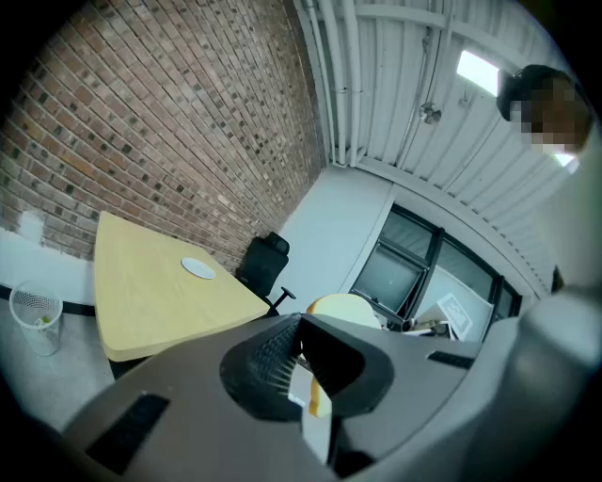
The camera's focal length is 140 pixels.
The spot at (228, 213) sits 1.12 m from the camera.
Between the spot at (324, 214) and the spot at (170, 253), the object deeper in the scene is the spot at (324, 214).
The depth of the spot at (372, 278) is 1.96 m.
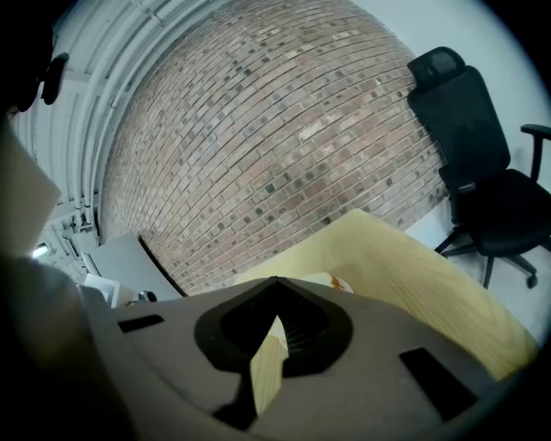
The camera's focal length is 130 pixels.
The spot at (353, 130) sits 0.51 m from the camera.
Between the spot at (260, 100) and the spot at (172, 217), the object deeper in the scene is the spot at (172, 217).
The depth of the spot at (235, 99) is 0.53 m.
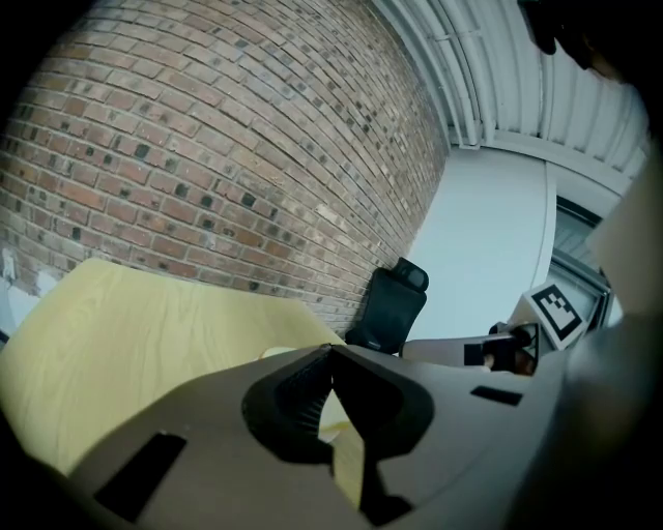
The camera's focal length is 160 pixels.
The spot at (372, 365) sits 0.07 m from the camera.
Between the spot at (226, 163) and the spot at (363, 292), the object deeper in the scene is the spot at (363, 292).
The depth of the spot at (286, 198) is 0.56 m.
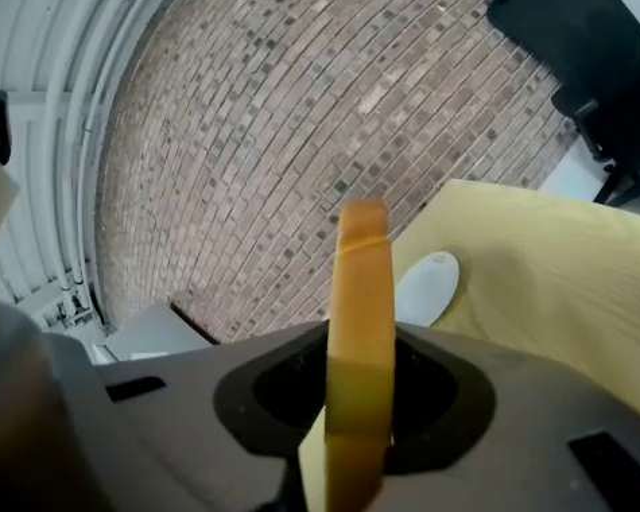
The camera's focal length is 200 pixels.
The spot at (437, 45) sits 0.43 m from the camera.
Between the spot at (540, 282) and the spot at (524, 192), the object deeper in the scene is the spot at (524, 192).
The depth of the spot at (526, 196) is 0.19 m.
